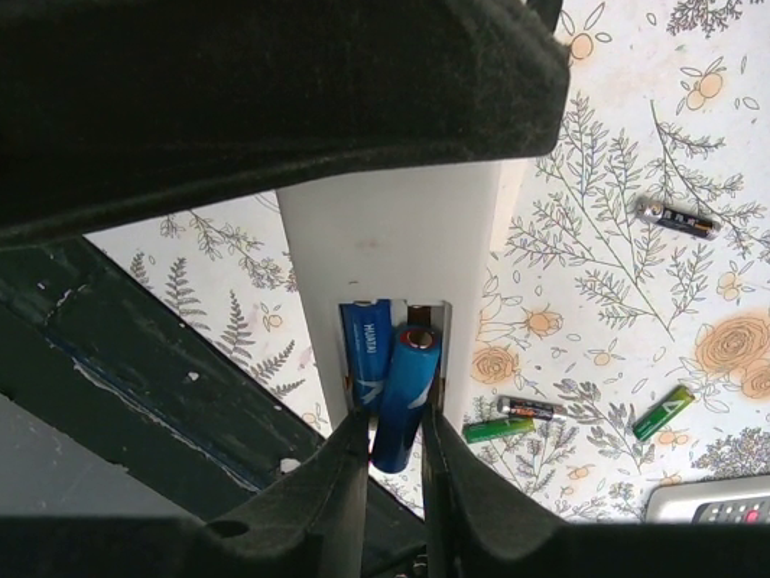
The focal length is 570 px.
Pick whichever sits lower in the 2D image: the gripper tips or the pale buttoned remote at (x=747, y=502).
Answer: In the 2D image, the pale buttoned remote at (x=747, y=502) appears lower than the gripper tips.
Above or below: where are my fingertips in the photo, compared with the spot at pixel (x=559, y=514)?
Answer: The fingertips appear above the spot at pixel (x=559, y=514) in the photo.
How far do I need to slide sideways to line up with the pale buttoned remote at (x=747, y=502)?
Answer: About 24.3 centimeters to the right, I think.
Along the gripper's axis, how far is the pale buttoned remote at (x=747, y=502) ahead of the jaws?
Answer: The pale buttoned remote at (x=747, y=502): 9.0 centimeters.
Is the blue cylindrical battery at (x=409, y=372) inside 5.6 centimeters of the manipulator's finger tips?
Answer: Yes
